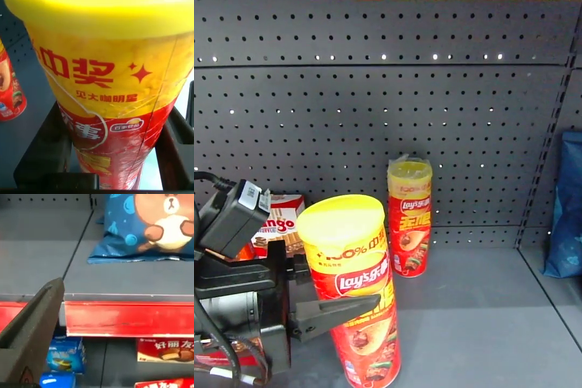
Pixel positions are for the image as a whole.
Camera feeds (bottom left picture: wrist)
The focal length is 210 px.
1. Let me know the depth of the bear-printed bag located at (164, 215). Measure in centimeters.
23.3 centimeters
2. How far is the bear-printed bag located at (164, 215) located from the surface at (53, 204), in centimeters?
32.0 centimeters
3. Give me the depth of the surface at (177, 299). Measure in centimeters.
21.8 centimeters
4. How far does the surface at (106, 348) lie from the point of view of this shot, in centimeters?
65.1 centimeters
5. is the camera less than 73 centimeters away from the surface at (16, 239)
yes
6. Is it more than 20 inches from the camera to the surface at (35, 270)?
no
